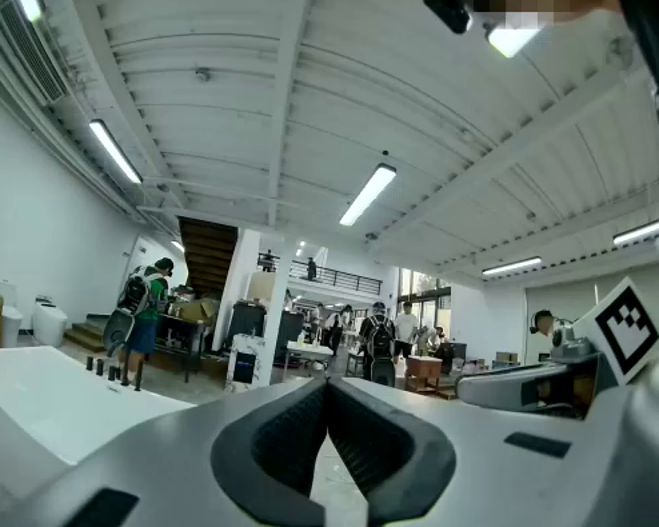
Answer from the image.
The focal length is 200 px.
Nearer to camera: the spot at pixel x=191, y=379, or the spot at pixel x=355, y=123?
spot at pixel x=355, y=123
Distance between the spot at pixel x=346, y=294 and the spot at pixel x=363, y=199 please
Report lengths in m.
3.50
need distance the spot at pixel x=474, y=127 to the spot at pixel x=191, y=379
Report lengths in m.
4.44
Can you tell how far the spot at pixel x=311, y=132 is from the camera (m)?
1.81
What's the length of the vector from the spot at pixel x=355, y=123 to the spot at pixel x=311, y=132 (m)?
0.44
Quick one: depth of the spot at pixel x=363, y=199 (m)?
2.22
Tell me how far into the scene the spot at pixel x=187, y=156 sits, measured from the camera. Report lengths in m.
2.17
